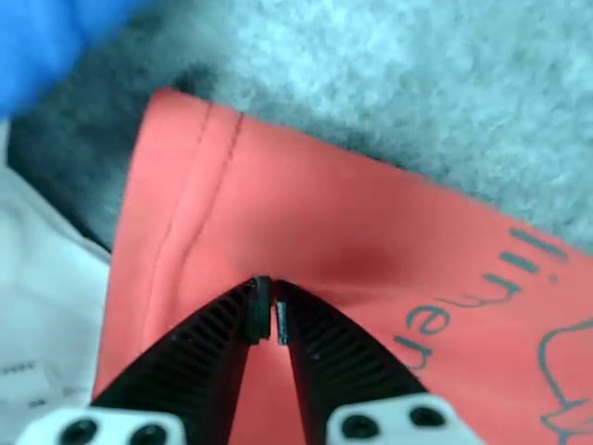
Give me the depth of the red shirt at pixel column 371, row 260. No need to be exact.
12 cm
depth from camera for the point at column 70, row 388
No need to be exact.
15 cm
Which is further into the scene, the point at column 475, row 364 or the point at column 325, row 375?
the point at column 475, row 364
How far into the scene is the point at column 256, row 226, counting from the camera? No need to be exact.
13 cm
Tell me the distance from the camera to the point at column 372, row 322. No need to be exact.
13 cm
